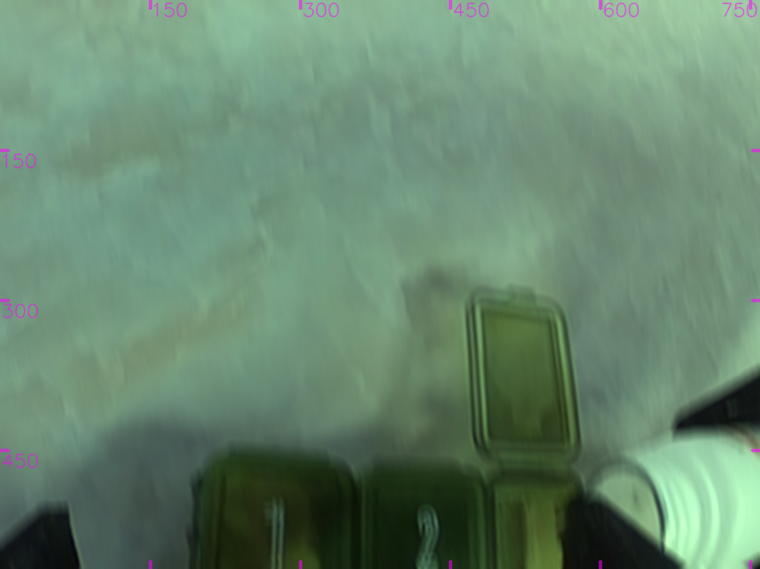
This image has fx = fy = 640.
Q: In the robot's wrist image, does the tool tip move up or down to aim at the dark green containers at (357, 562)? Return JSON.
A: {"estimate": "down"}
